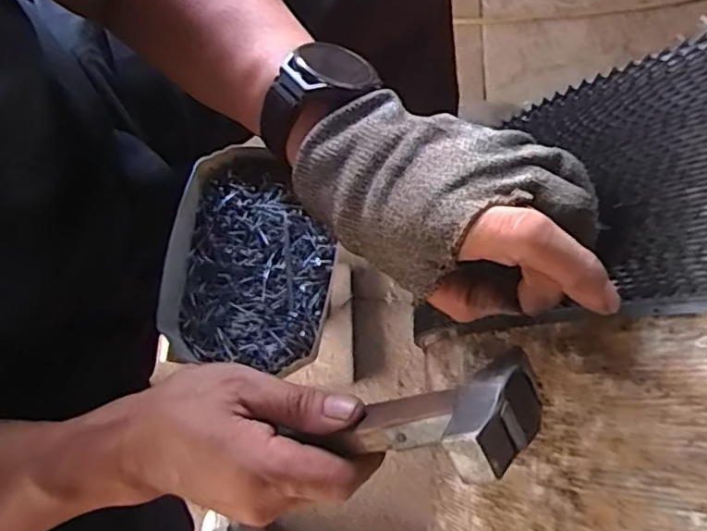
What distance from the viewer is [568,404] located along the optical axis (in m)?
0.32

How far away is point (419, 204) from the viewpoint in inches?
10.71

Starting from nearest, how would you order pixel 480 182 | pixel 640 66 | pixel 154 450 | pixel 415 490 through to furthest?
pixel 480 182 < pixel 640 66 < pixel 154 450 < pixel 415 490

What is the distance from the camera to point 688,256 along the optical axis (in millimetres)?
275

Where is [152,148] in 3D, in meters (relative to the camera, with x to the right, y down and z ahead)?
(-0.168, -0.098, 0.513)

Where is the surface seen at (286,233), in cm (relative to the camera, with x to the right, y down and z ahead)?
(-5.7, -2.7, 52.2)

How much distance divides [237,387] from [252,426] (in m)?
0.02

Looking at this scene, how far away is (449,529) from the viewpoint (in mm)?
416

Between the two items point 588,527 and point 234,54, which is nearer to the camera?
point 588,527

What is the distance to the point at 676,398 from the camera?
0.27 meters

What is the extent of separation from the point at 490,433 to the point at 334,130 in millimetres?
163

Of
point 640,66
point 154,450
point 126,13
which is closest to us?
point 640,66

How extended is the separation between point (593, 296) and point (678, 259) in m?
0.06

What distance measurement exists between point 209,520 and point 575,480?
1.982ft

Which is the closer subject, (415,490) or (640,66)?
(640,66)

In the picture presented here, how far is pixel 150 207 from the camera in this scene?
515 mm

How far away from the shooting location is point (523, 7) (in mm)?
1004

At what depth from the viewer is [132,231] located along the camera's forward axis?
1.717 feet

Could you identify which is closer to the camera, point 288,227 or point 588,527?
point 588,527

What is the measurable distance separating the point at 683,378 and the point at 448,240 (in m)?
0.12

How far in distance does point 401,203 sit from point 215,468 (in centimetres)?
16.2

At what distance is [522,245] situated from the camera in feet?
0.80

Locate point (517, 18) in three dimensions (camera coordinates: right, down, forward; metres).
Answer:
(0.265, -0.401, 1.005)
